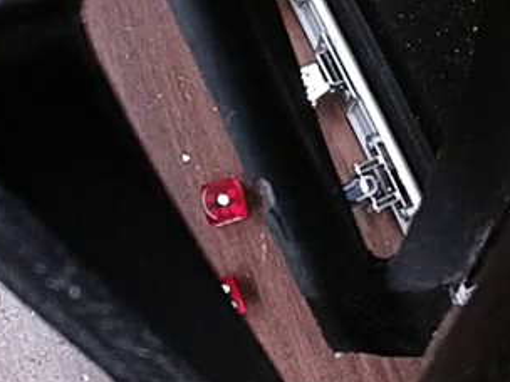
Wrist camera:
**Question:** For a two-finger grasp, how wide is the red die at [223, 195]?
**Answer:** 1.7 centimetres

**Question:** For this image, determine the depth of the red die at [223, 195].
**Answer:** 21.6 centimetres

